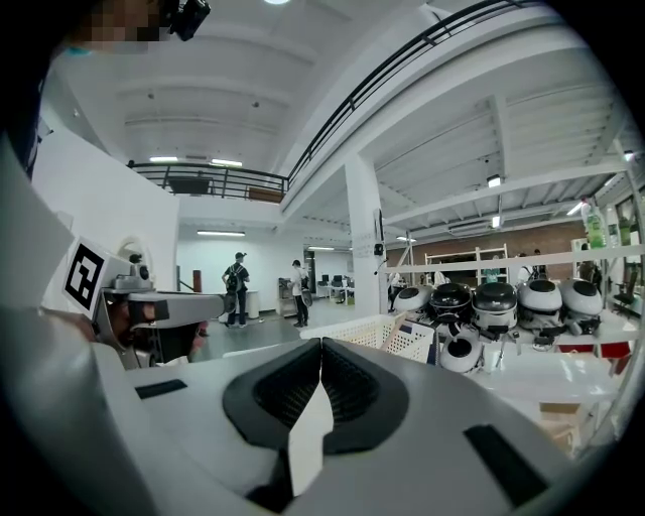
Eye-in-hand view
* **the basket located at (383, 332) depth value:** 56cm
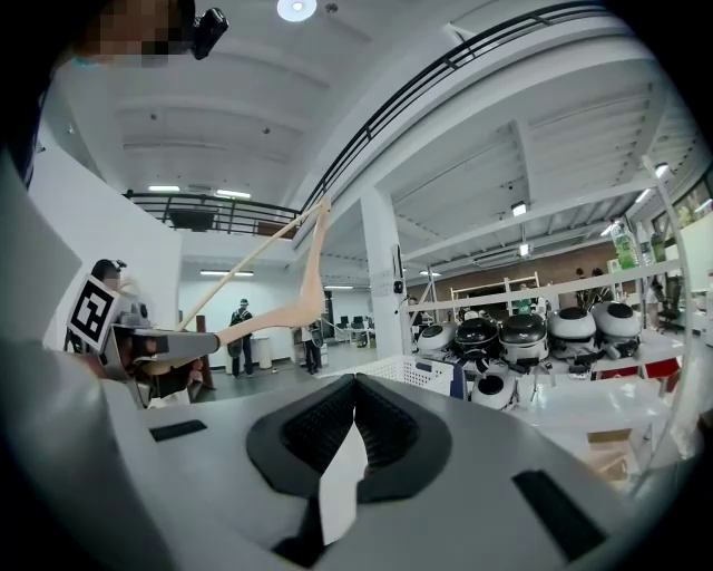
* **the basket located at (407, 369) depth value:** 60cm
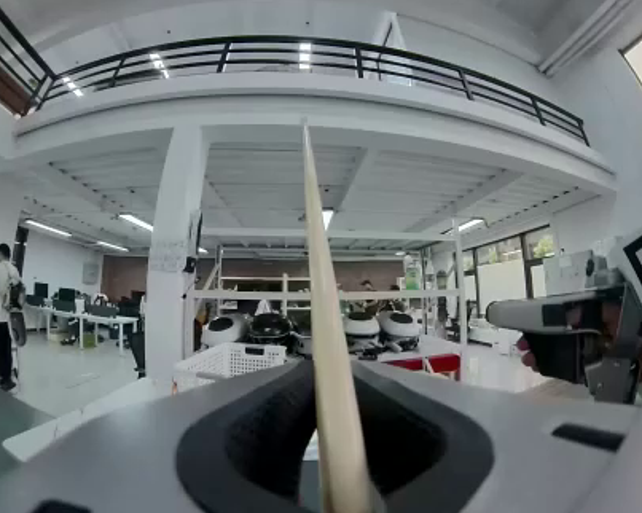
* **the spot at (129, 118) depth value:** 148cm
